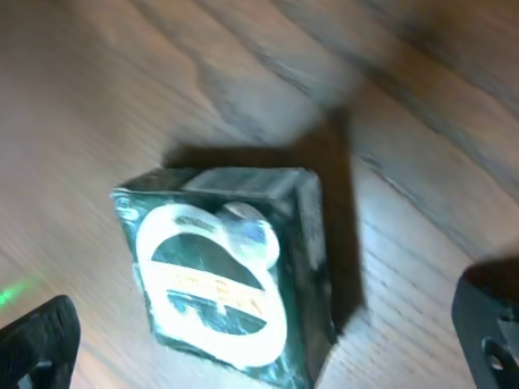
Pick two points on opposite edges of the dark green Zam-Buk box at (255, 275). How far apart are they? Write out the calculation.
True span ≈ 6.1 cm
Endpoints: (140, 288), (326, 268)
Span in the image = √((326 − 140)² + (288 − 268)²) = 187 px
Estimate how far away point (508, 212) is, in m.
0.082
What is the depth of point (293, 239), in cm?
9.1
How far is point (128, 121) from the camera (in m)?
0.136
